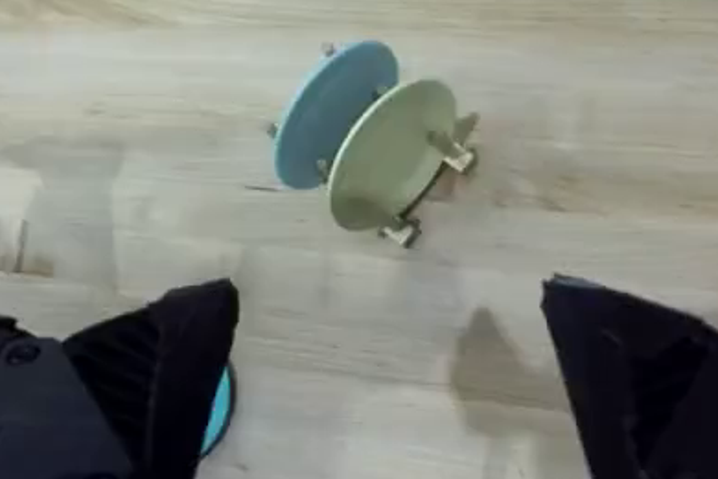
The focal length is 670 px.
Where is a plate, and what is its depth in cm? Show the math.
Pixel: (354, 72)
Opposite edges: (280, 178), (379, 43)
Apparent span = √((379 − 280)² + (178 − 43)²) = 167 px
True span ≈ 10.6 cm
Distance = focal length × true span ÷ apparent span = 670 × 10.6 ÷ 167 = 42.5 cm
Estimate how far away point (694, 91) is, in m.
0.467
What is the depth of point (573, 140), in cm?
48.1
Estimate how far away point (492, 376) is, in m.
0.468
